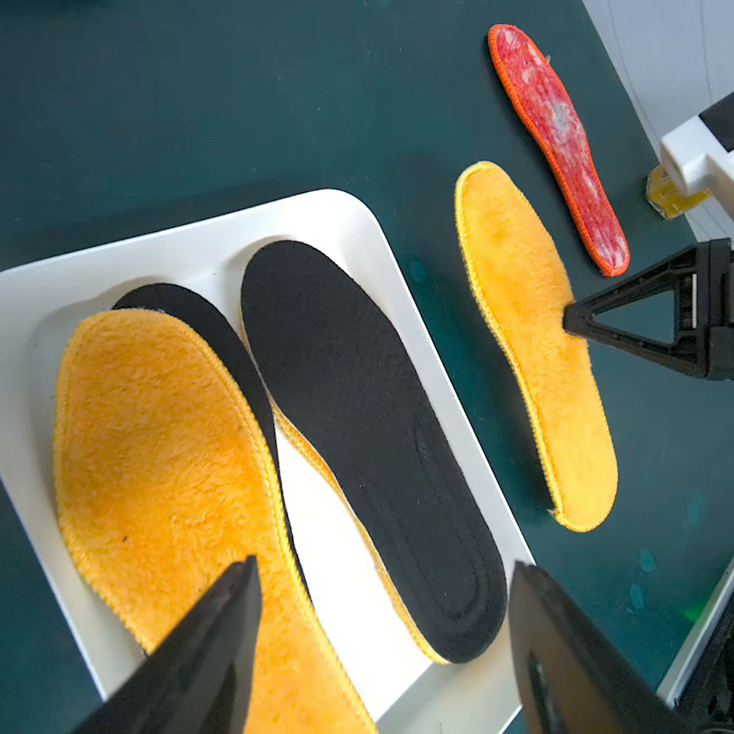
hey, in this photo is the orange-yellow insole located at (163,457) on the left or right side of the black insole located at (352,414)?
Left.
Is it true that advancing the gripper 3.5 cm would make its fingertips undershoot the orange-yellow insole located at (163,457)? Write 1 for yes and 0 for no.
1
